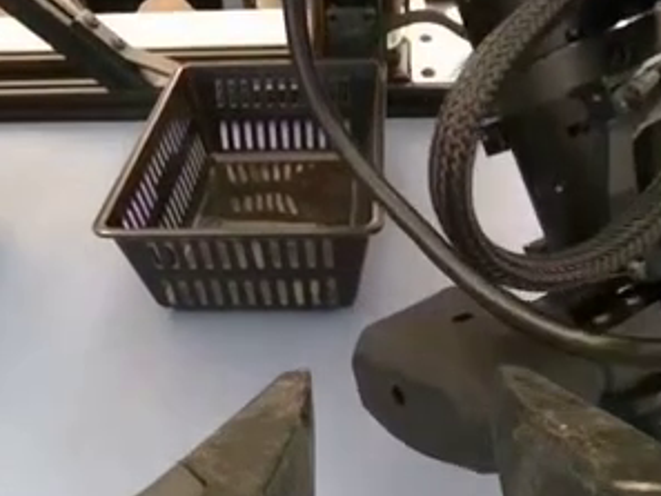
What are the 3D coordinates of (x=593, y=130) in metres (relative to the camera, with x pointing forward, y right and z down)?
(0.162, 0.058, -0.026)

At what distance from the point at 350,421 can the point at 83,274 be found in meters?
0.16

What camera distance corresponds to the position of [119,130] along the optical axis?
1.507ft

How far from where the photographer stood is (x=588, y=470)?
0.07 m

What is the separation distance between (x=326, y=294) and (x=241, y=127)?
5.84 inches

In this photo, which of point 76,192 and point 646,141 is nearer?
point 646,141

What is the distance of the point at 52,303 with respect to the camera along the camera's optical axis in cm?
32.7

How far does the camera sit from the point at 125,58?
0.45m

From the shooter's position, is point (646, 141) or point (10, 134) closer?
point (646, 141)

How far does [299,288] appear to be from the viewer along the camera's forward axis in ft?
0.98

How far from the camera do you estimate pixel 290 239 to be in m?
0.28

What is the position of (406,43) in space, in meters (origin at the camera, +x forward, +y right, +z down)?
(0.454, 0.046, -0.125)

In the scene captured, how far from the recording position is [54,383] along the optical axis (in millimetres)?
288

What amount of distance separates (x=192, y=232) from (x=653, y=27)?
6.82 inches

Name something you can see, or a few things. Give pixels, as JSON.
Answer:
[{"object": "braided black cable", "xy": [459, 132]}]

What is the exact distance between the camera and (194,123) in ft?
1.29

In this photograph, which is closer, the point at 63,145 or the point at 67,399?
the point at 67,399
